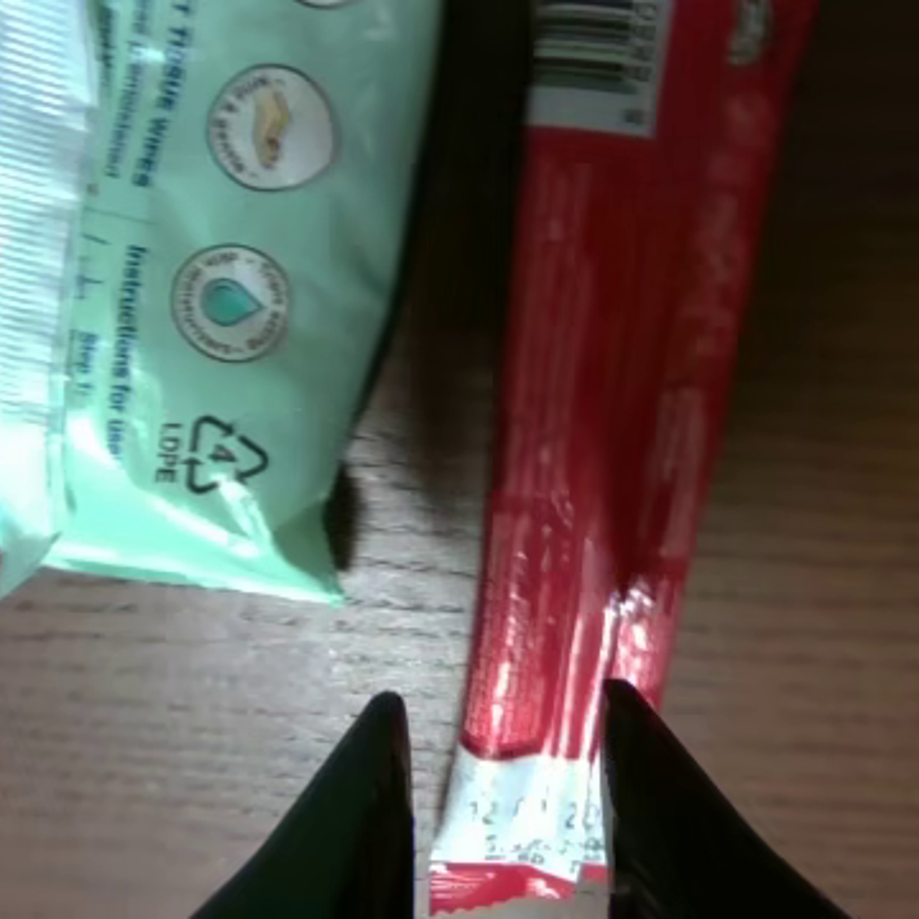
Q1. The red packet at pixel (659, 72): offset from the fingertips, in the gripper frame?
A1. right 0.7 in, up 2.8 in, forward 0.9 in

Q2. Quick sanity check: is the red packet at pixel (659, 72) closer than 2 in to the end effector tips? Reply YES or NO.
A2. NO

